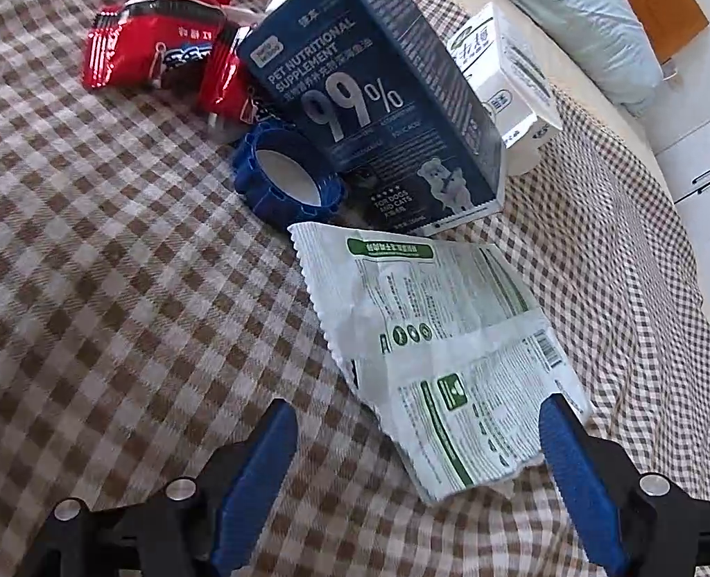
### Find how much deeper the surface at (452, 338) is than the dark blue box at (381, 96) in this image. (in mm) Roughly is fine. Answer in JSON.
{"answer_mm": 30}

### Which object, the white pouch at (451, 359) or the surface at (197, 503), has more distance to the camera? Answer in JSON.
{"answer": "white pouch at (451, 359)"}

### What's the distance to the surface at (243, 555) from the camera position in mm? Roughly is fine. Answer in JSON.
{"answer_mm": 65}

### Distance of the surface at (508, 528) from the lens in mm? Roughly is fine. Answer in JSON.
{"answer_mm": 158}

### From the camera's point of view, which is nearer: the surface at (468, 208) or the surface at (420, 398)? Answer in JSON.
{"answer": "surface at (420, 398)"}

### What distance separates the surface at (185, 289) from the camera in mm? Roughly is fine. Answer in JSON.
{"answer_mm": 129}

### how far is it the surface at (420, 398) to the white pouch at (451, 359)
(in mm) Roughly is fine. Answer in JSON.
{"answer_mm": 29}

